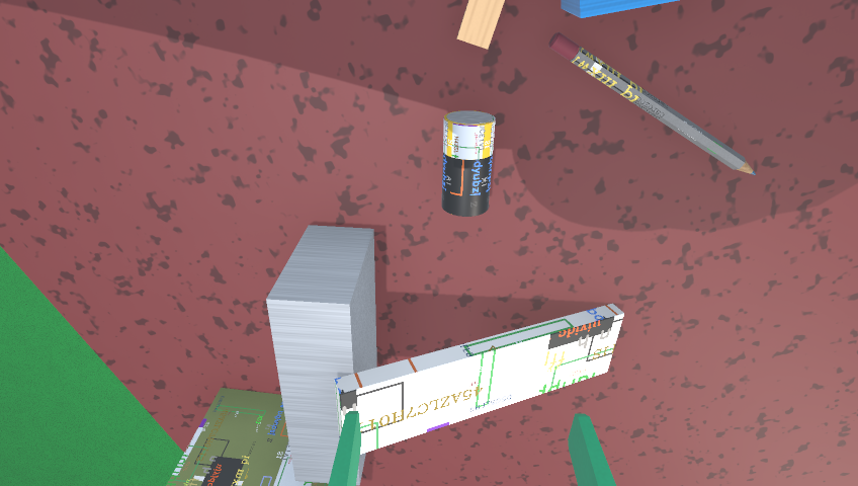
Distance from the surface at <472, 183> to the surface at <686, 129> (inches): 4.4 in
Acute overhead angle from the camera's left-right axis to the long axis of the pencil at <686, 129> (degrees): 30°
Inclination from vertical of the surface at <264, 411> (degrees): 0°
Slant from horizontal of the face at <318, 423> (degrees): 0°
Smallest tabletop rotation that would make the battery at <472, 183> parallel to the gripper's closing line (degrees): 90°
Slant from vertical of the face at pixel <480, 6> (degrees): 90°
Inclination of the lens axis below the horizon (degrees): 60°
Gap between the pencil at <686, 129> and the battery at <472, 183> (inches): 1.6 in
